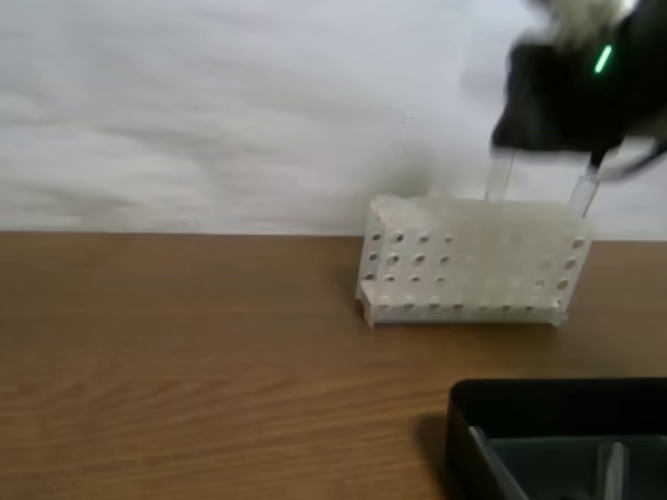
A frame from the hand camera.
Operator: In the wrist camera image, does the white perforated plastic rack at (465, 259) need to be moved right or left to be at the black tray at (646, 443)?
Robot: right
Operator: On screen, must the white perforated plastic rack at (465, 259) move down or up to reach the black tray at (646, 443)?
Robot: down
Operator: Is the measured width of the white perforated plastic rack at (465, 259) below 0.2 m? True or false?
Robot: true
